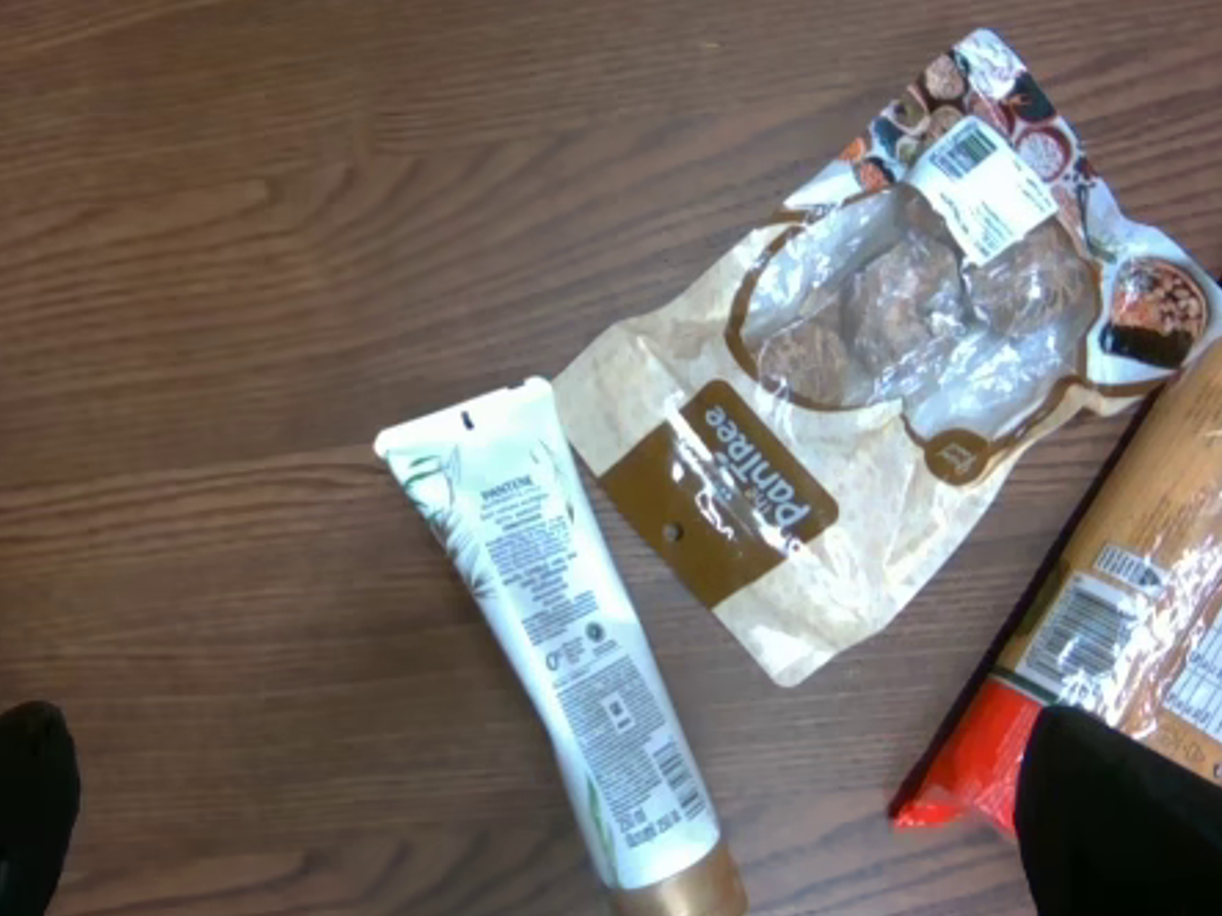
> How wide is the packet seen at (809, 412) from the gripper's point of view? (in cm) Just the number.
13.5
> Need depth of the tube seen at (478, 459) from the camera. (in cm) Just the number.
34.6
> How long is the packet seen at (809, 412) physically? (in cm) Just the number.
21.7
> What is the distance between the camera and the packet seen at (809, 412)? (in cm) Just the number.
33.6
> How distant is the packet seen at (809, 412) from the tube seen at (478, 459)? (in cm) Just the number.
12.6
